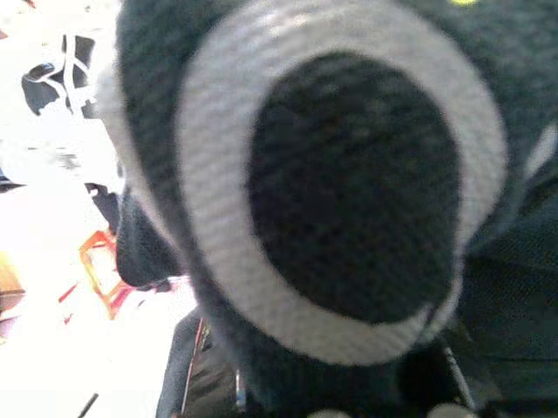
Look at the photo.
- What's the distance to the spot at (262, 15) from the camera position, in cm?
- ~5.5 centimetres.
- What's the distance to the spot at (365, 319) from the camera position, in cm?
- ~6.5 centimetres.
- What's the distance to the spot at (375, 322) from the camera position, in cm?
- ~6.5 centimetres.
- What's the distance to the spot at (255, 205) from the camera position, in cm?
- ~6.1 centimetres.
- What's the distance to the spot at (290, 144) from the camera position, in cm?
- ~5.8 centimetres.
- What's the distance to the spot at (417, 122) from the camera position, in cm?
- ~6.0 centimetres.
